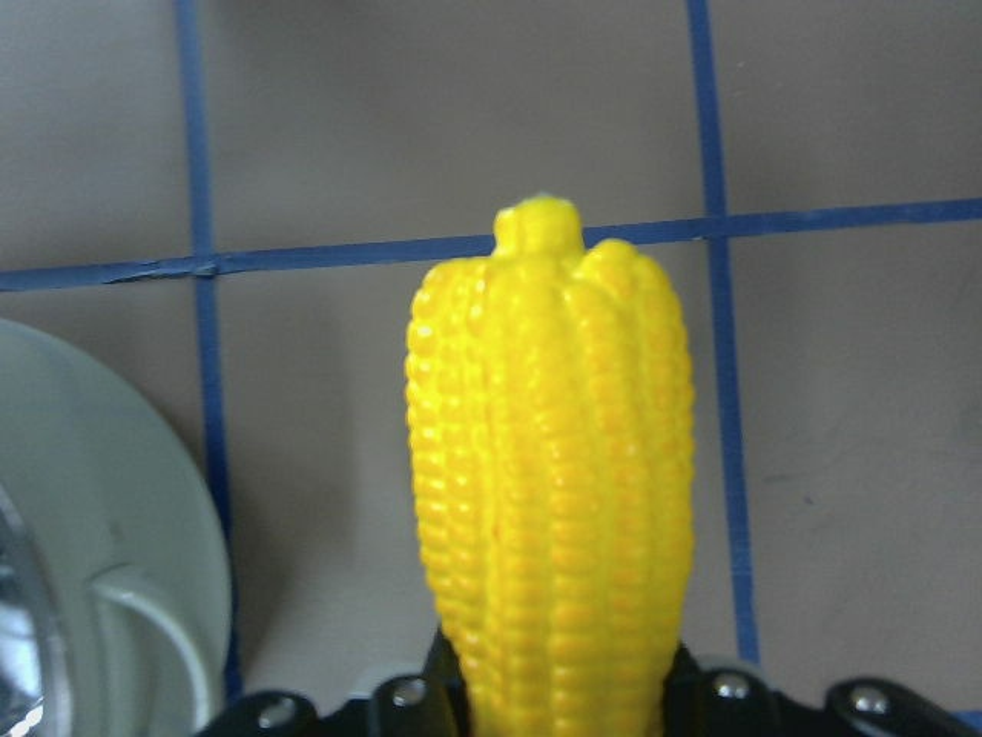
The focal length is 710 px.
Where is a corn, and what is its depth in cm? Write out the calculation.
Position in the image: (550, 375)
Endpoints: (413, 466), (692, 466)
Apparent size = 692 − 413 = 279 px
Real size ≈ 5.0 cm
Depth = focal length × real size ÷ apparent size = 710 × 5.0 ÷ 279 = 12.7 cm
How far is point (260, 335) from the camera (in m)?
0.334
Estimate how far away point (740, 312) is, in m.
0.329
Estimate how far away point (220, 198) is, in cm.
33.4
